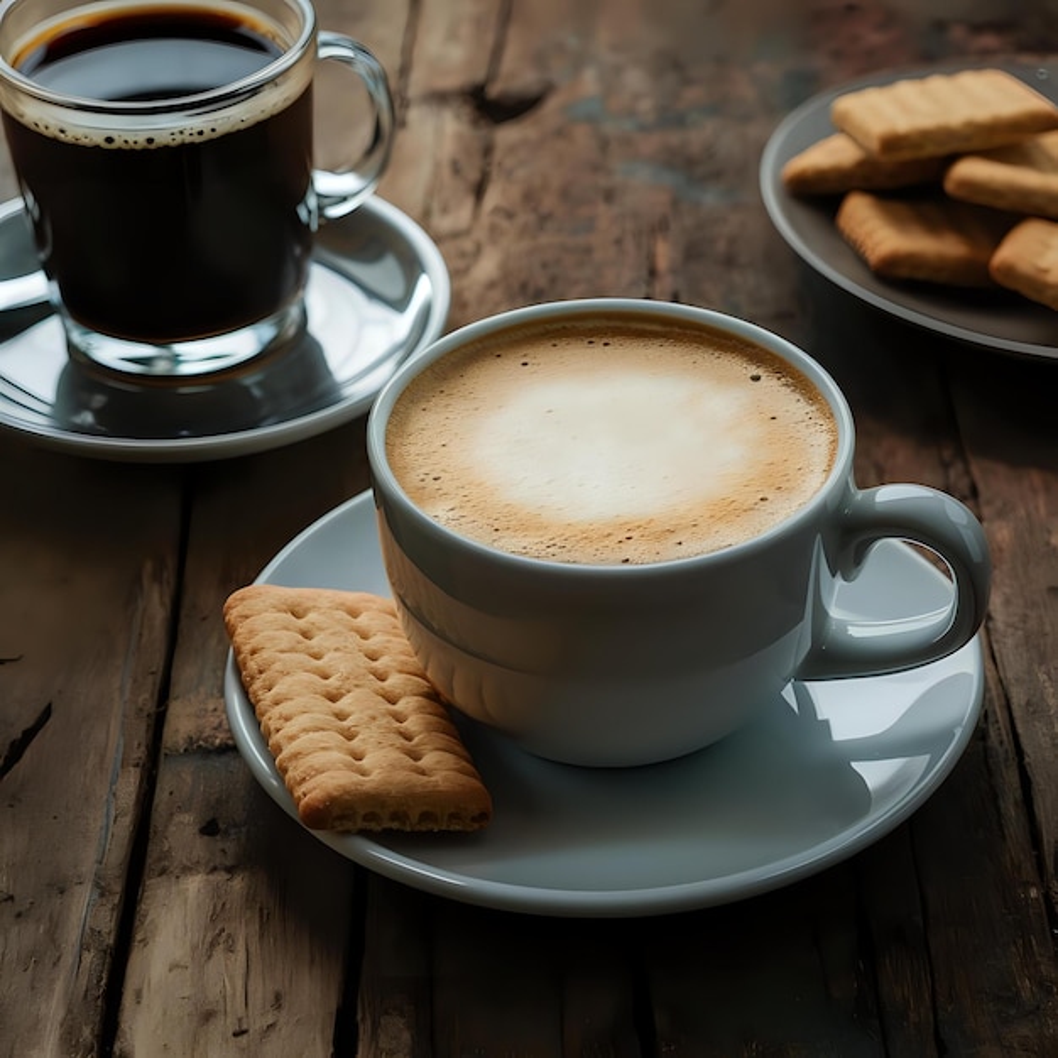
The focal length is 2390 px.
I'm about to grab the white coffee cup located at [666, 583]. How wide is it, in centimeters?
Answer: About 9.0 centimeters.
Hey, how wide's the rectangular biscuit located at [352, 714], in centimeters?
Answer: Just about 3.5 centimeters.
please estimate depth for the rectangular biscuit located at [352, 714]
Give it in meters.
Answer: The camera is 0.472 meters from the rectangular biscuit located at [352, 714].
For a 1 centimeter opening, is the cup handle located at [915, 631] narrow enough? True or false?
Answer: false
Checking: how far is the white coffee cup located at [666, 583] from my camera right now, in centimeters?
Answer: 44.4 centimeters, roughly.
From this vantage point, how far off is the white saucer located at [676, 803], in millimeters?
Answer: Close to 470 millimeters.
